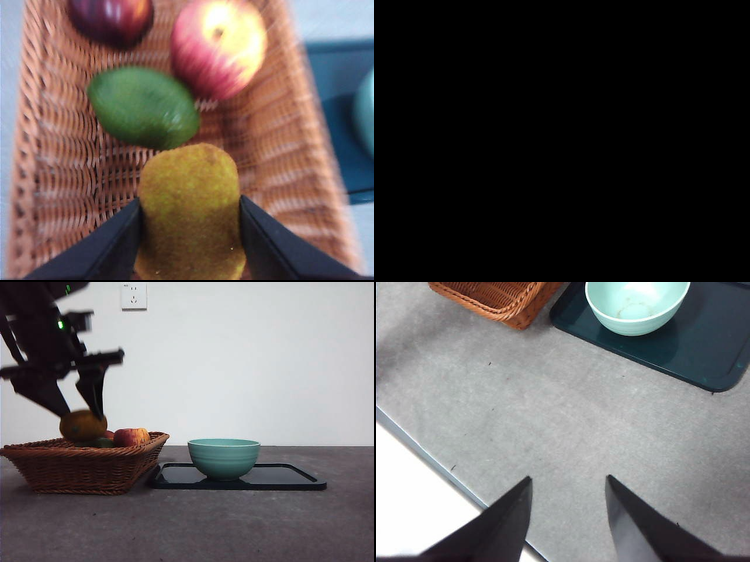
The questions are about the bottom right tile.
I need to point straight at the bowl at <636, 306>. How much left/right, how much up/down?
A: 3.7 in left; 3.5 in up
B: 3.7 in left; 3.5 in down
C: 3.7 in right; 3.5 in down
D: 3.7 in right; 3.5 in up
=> D: 3.7 in right; 3.5 in up
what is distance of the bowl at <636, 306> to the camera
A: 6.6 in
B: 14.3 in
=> B: 14.3 in
